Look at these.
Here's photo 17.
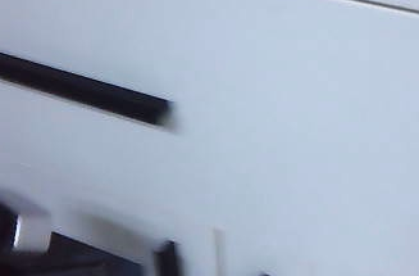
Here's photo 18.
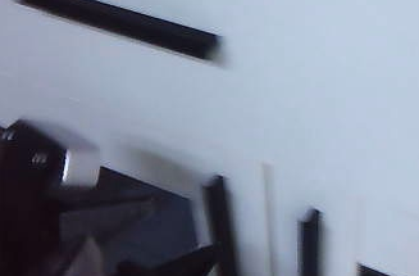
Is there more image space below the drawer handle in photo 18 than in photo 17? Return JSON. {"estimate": "yes"}
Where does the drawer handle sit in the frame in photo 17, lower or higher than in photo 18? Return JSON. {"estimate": "lower"}
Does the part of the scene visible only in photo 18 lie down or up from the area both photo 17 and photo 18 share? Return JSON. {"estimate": "down"}
